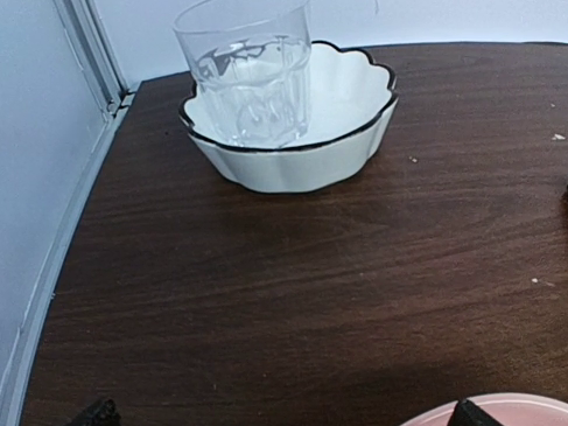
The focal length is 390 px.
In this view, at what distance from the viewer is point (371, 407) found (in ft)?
0.48

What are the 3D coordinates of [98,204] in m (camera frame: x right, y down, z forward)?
(-0.135, -0.007, 0.264)

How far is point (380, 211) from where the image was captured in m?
0.22

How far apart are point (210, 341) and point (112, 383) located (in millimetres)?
55

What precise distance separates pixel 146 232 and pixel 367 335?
14.8cm

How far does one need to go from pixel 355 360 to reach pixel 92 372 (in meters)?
0.13

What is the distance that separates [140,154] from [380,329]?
226mm

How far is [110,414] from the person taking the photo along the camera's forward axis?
0.09m

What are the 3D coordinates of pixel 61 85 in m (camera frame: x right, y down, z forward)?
(-0.222, -0.129, 0.336)

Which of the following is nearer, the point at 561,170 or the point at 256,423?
the point at 256,423

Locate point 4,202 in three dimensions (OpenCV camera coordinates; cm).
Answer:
(-21.2, -0.9, 24.5)

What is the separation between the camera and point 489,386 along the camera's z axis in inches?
5.64

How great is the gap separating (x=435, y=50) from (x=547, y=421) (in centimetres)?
35.7

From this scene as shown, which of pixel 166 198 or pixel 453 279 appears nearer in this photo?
pixel 453 279

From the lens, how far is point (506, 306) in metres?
0.17

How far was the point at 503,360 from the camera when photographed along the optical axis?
150 mm

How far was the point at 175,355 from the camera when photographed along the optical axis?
0.579ft

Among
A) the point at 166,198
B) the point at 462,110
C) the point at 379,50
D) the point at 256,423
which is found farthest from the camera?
the point at 379,50

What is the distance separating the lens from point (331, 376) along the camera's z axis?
0.525 ft

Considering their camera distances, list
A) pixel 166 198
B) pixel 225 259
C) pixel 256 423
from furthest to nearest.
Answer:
pixel 166 198 > pixel 225 259 > pixel 256 423

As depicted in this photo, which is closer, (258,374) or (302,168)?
(258,374)

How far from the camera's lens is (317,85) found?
0.29 metres

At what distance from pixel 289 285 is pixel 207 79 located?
0.13 meters
